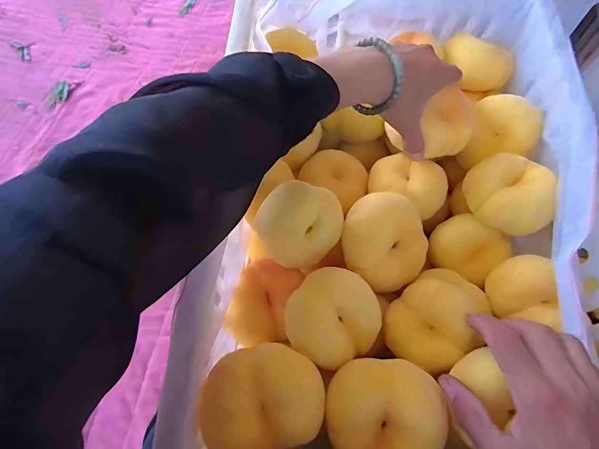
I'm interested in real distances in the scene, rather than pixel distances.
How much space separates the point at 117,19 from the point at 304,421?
1.416 meters

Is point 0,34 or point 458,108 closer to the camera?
point 458,108

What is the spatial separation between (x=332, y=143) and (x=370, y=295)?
223 mm

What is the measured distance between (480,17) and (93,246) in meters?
0.487

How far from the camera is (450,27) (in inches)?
18.49

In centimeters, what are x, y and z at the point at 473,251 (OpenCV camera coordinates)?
(17.3, 2.6, 37.8)

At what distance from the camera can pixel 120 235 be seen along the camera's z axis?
0.203m

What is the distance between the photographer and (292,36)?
455mm

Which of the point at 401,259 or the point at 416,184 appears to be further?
the point at 416,184

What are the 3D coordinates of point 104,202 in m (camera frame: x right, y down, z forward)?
(-0.095, -0.011, 0.184)

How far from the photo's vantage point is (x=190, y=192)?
231 mm

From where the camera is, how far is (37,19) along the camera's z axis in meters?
1.216

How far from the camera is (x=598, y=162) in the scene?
0.328 metres

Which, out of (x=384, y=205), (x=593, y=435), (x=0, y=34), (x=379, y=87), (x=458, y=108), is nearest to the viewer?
(x=593, y=435)

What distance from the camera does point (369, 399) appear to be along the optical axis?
0.875 feet

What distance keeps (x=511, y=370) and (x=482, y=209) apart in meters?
0.161

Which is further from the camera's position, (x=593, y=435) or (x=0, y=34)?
(x=0, y=34)

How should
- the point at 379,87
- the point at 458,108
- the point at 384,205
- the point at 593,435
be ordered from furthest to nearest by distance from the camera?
1. the point at 458,108
2. the point at 384,205
3. the point at 379,87
4. the point at 593,435

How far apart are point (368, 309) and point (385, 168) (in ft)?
0.540

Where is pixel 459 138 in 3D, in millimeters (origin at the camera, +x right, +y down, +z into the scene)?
(160, -86, 378)

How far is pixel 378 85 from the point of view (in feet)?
0.975

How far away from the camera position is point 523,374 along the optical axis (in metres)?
0.231

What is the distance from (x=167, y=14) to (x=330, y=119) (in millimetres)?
1096
